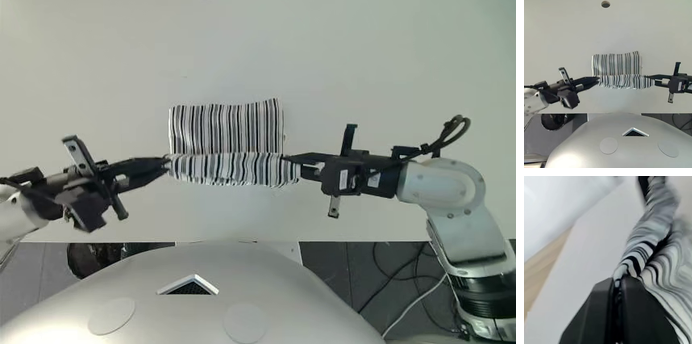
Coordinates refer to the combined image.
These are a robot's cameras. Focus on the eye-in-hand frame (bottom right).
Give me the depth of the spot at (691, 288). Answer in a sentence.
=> The spot at (691, 288) sits about 8.7 inches away.
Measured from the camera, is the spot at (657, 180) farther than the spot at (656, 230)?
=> yes
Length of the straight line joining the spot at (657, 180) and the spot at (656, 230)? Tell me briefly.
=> Best guess: 6.6 inches.
